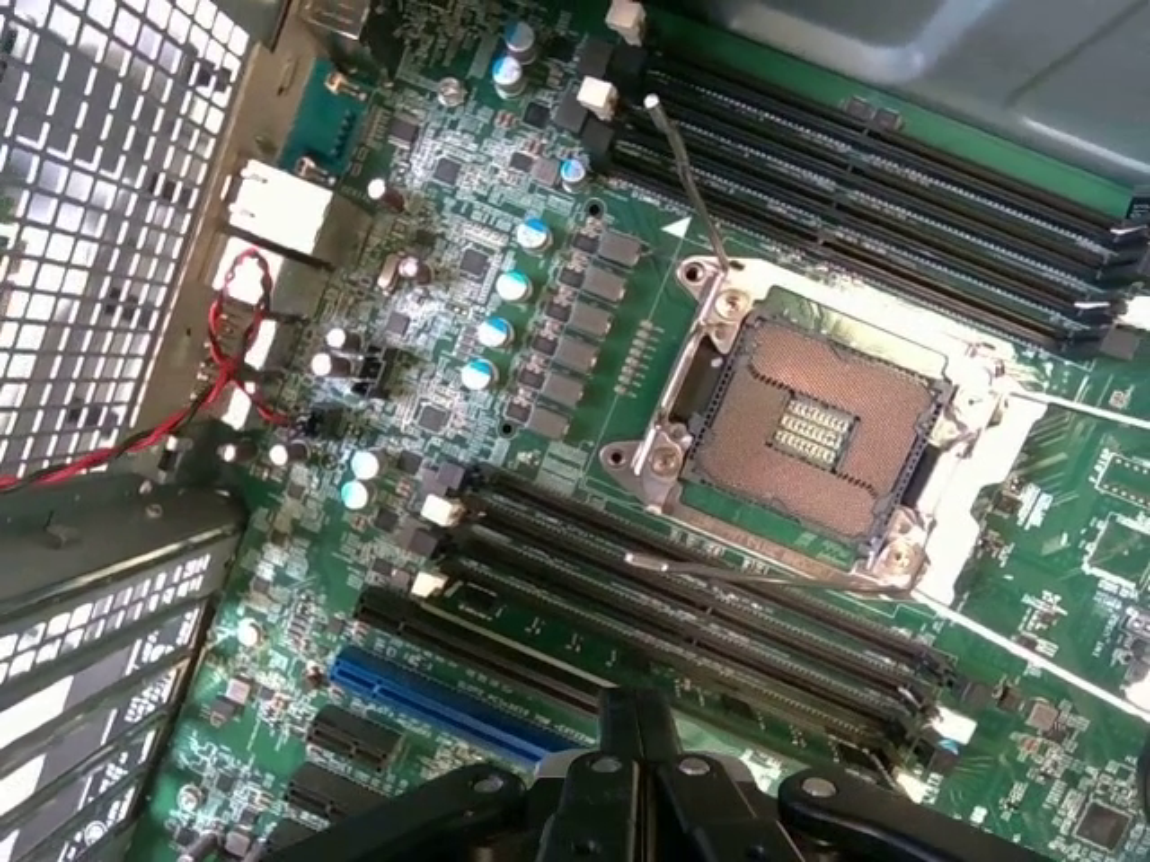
(1) Hey, how wide's the CPU socket at [852, 421]?
Solution: Roughly 86 millimetres.
(2) I'm wondering how far the green motherboard at [1061, 534] is from the CPU socket at [852, 421].
Solution: Roughly 67 millimetres.
